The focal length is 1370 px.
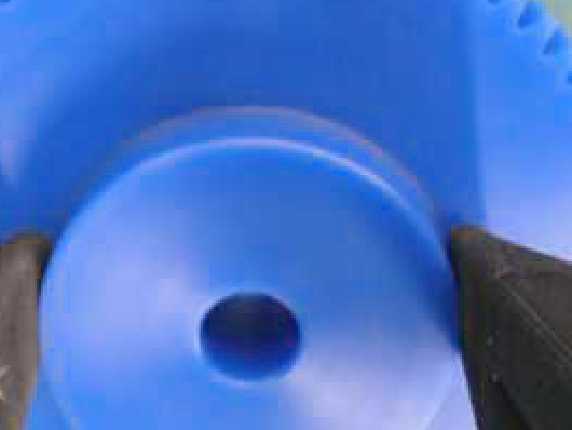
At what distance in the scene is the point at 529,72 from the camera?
16.2cm

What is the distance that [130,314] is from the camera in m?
0.158

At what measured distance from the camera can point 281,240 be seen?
6.10 inches

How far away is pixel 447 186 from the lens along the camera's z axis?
0.548 ft

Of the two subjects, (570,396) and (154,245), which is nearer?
(570,396)

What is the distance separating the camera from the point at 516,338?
0.130 m

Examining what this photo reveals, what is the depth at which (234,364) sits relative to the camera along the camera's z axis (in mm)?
164

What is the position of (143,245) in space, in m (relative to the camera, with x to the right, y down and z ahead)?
(-0.016, 0.003, 0.155)

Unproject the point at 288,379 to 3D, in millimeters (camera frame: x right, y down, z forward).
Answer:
(0, 19, 161)

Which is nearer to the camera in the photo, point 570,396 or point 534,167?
point 570,396

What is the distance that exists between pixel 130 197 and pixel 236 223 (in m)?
0.012

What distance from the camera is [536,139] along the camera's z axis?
0.165 metres

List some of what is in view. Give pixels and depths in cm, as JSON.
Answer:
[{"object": "small gear", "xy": [251, 262], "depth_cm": 15.6}]

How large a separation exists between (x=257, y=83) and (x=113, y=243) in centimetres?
2.6

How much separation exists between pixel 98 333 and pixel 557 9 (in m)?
0.148

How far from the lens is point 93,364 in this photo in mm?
160

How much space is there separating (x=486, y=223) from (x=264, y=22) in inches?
1.44

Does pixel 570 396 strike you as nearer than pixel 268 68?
Yes
